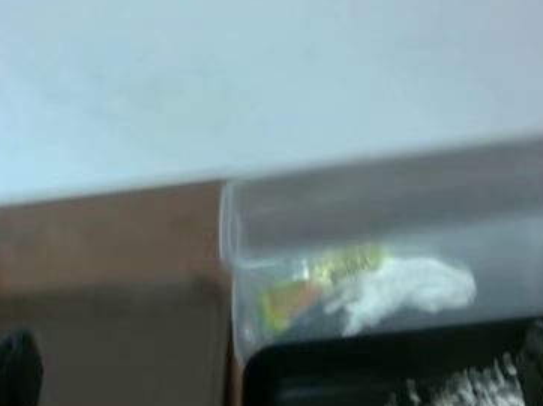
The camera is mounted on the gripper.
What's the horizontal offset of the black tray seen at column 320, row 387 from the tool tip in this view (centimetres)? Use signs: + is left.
-3.5
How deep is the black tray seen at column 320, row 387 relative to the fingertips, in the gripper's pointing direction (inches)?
7.4
